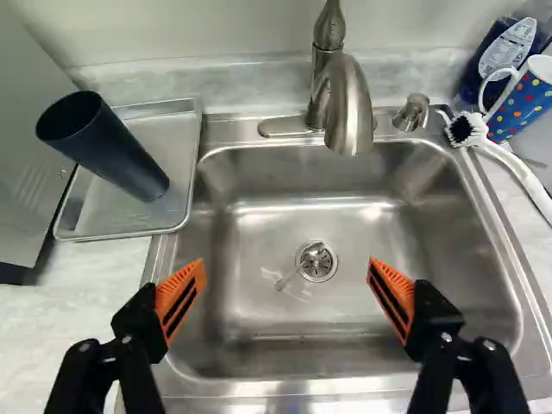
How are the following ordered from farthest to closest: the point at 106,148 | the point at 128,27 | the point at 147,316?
the point at 128,27
the point at 106,148
the point at 147,316

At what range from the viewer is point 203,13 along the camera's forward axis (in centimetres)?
35.5

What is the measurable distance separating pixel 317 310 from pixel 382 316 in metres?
0.149

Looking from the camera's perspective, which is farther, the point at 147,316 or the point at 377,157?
the point at 377,157

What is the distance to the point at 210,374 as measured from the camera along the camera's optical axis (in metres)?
0.287

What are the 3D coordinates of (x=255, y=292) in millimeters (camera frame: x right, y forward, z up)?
(-70, 516, -193)

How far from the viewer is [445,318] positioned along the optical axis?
0.353 feet

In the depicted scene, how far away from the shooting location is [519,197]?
14.61 inches

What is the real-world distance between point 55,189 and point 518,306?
781mm

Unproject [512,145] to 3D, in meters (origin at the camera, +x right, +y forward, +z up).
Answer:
(0.486, 0.421, 0.149)

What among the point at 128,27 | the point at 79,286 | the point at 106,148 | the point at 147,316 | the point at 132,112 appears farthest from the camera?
the point at 132,112

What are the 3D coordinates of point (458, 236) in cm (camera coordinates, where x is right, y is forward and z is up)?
(34.6, 40.4, -4.2)

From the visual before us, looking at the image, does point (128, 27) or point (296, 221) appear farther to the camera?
point (296, 221)

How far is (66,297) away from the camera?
323 millimetres

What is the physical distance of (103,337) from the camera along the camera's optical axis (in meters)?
0.298

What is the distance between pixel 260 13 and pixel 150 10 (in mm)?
191

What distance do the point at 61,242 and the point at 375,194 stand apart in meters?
0.707

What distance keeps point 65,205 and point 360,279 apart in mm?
634

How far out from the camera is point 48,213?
340 millimetres

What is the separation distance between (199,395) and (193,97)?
547 mm

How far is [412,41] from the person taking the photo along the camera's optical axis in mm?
406

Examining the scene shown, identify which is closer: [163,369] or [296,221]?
[163,369]

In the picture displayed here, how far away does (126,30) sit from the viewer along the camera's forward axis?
0.368 meters
